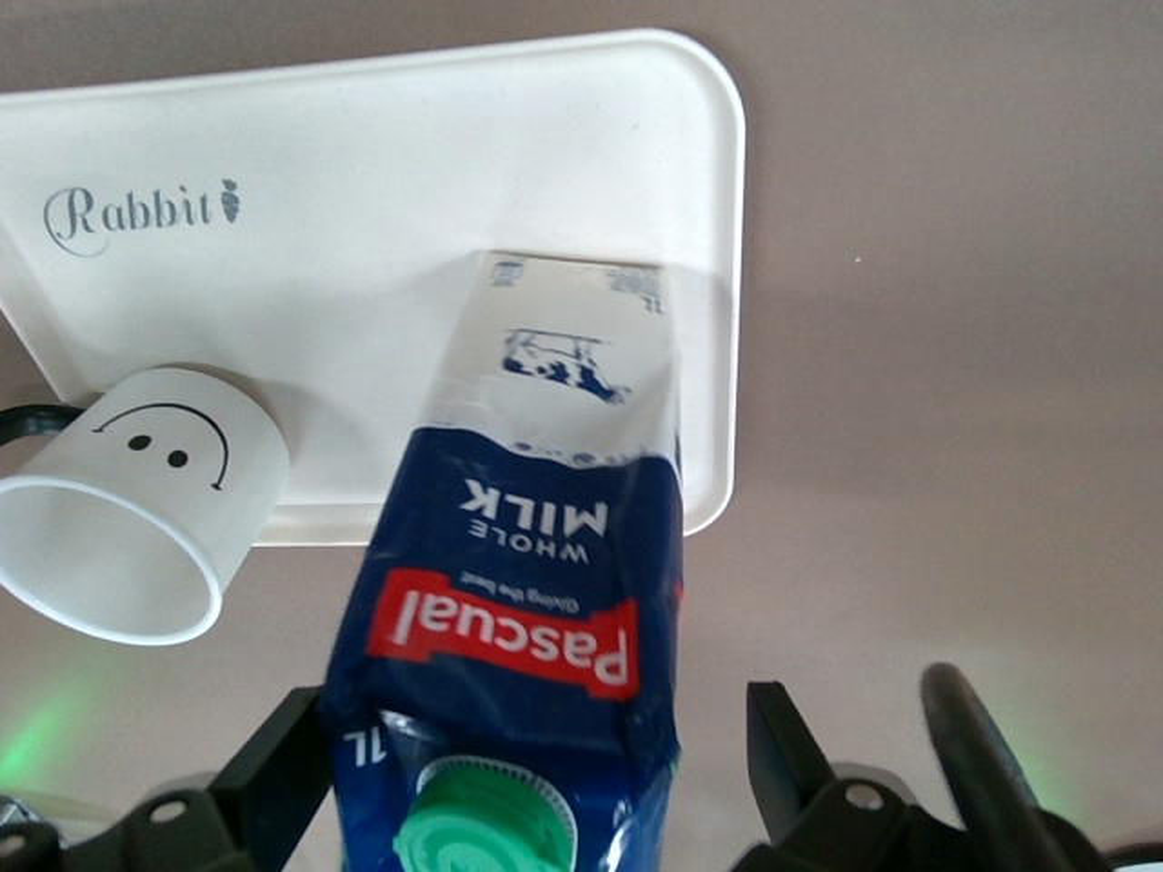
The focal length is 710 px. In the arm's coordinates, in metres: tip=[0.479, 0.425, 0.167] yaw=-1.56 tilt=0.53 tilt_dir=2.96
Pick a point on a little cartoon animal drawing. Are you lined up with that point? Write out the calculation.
Little cartoon animal drawing: pixel (547, 355)
Going straight down, the gripper lands at: (598, 345)
Offset right in the image ≈ -0.009 m
Offset up in the image ≈ 0.039 m
Image right, in the arm's axes = (cos(yaw), sin(yaw)) = (cos(-1.56), sin(-1.56)) = (0.011, -1.000)
Image up, in the arm's axes = (-sin(yaw), cos(yaw)) = (1.000, 0.011)
Move = offset right * image right + offset up * image up = -0.009 * (0.011, -1.000) + 0.039 * (1.000, 0.011) = (0.039, 0.009) m
Target = tip + move = (0.479, 0.425) + (0.039, 0.009) = (0.518, 0.434) m
Length of the move = sqrt(0.039^2 + 0.009^2) = 0.040 m
Lined up (within 0.02 m)? 0.040 >= 0.02, so no
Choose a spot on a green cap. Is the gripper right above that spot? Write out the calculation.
Green cap: pixel (478, 818)
Going straight down, the gripper lands at: (598, 345)
Offset right in the image ≈ -0.003 m
Offset up in the image ≈ 0.027 m, ignoring height (the point only appears below the landing spot because of the viewpoint)
Image right, in the arm's axes = (cos(yaw), sin(yaw)) = (cos(-1.56), sin(-1.56)) = (0.011, -1.000)
Image up, in the arm's axes = (-sin(yaw), cos(yaw)) = (1.000, 0.011)
Move = offset right * image right + offset up * image up = -0.003 * (0.011, -1.000) + 0.027 * (1.000, 0.011) = (0.027, 0.003) m
Target = tip + move = (0.479, 0.425) + (0.027, 0.003) = (0.506, 0.428) m
Length of the move = sqrt(0.027^2 + 0.003^2) = 0.027 m
Lined up (within 0.02 m)? 0.027 >= 0.02, so no
